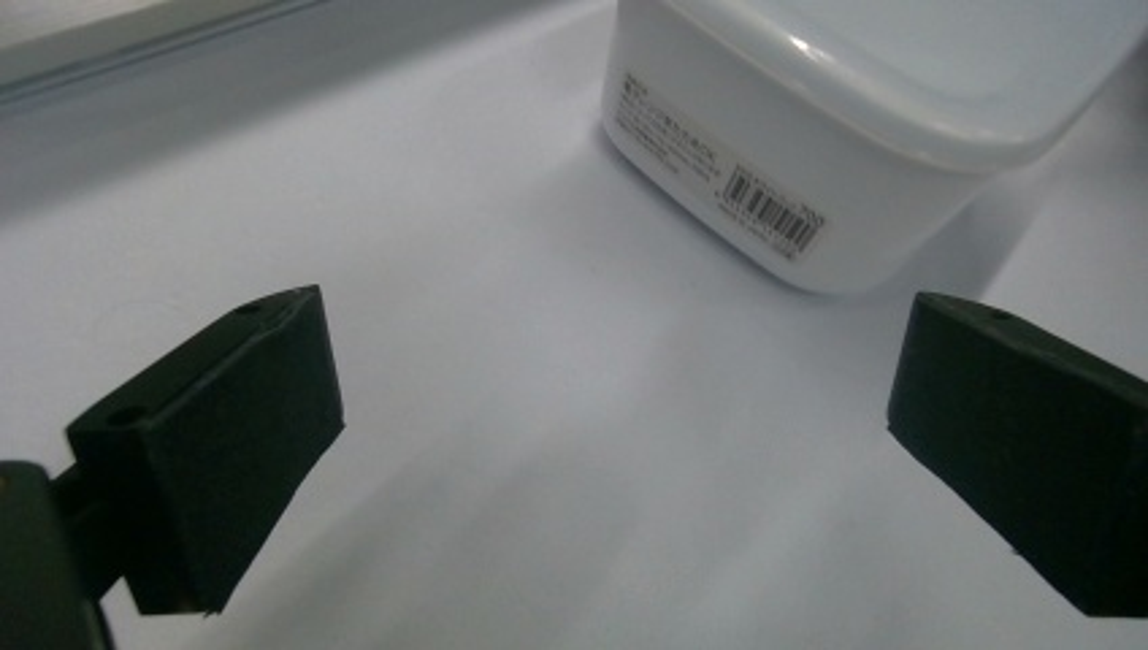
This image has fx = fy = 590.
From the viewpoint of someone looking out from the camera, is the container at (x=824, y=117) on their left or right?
right

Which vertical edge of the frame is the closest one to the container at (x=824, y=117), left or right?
right

